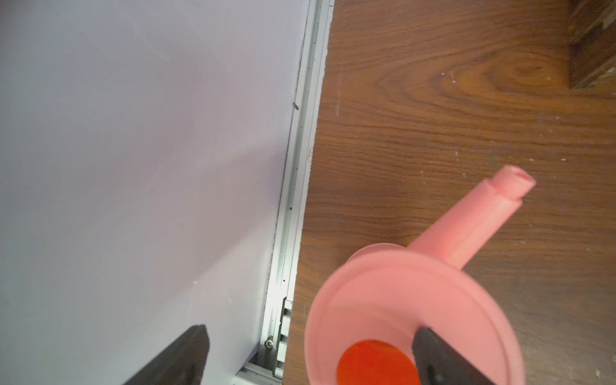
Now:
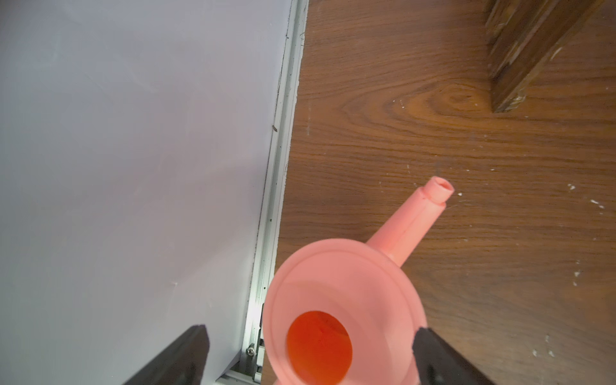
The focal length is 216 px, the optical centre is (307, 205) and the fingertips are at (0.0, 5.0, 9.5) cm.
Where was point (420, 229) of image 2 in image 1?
[487, 230]
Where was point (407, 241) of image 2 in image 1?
[470, 244]
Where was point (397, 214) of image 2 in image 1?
[454, 211]
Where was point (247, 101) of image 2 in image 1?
[267, 74]
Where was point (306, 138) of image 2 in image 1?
[335, 118]
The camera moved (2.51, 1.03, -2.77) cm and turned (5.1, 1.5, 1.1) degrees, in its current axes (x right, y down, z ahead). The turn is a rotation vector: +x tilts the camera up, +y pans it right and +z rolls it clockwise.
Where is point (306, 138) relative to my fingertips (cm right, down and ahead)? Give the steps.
In image 1: (335, 118)
Lens distortion: small
Without the rotation = (335, 118) rotated by (-5.1, -1.5, -1.1) degrees = (327, 139)
Shift in x = 327 − 306 = 21 px
Pixels from centre = 327 − 307 = 20 px
Depth = (focal length × move right − pixels from centre × move ahead) / shift = (216 × 2.51 − 20 × (-2.77)) / 21 = (542.16 − (-55.4)) / 21 = 597.56 / 21 = 28.5 cm
Right of the camera ≈ -0.2 cm
Down from the camera ≈ -8.3 cm
From the fingertips = (right, down, depth) − fingertips = (-0.2, -8.3, 28.5) − (0.0, 5.0, 9.5) = (-0.2, -13.3, 19.0) cm
Would the fingertips close on that exact spot? no
